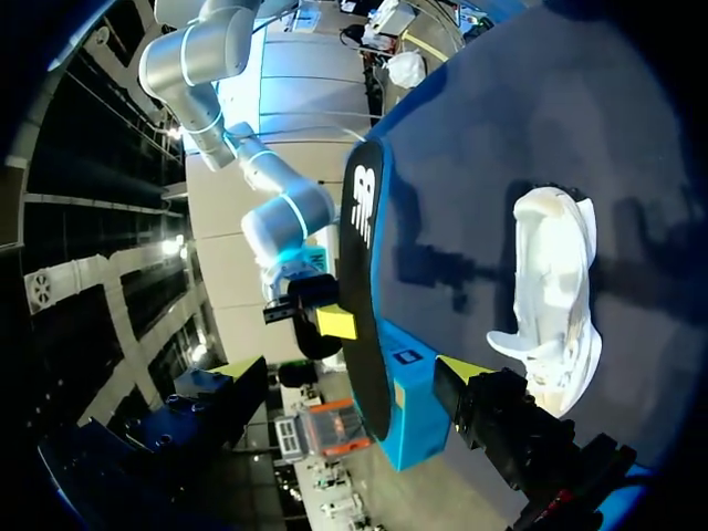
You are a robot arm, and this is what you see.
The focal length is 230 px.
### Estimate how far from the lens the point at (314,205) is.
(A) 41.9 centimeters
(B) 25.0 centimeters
(A) 41.9 centimeters

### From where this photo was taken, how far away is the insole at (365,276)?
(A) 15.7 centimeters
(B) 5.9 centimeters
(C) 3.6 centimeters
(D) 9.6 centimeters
(A) 15.7 centimeters

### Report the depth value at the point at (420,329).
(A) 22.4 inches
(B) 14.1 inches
(A) 22.4 inches

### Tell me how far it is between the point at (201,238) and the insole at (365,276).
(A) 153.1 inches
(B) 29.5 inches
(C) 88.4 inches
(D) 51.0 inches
(C) 88.4 inches

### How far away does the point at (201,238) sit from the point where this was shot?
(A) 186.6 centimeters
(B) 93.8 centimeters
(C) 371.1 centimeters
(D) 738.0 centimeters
(A) 186.6 centimeters

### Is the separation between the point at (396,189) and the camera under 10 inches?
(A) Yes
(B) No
(B) No

